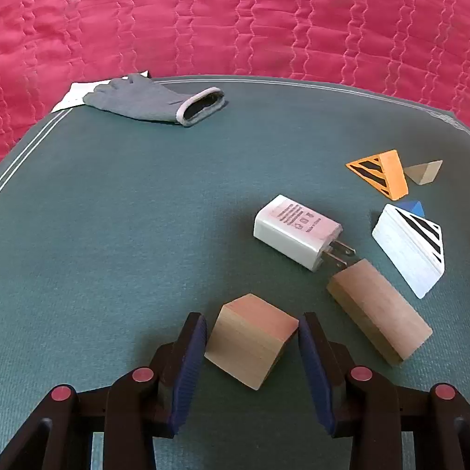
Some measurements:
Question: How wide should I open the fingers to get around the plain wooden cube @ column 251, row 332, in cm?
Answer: 2.9 cm

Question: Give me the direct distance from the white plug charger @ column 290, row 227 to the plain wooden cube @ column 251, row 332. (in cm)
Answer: 6.8 cm

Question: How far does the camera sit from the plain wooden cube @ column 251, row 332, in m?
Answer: 0.109 m

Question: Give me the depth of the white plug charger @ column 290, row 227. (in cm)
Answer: 15.7 cm

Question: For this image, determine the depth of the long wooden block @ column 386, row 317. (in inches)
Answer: 5.1 in

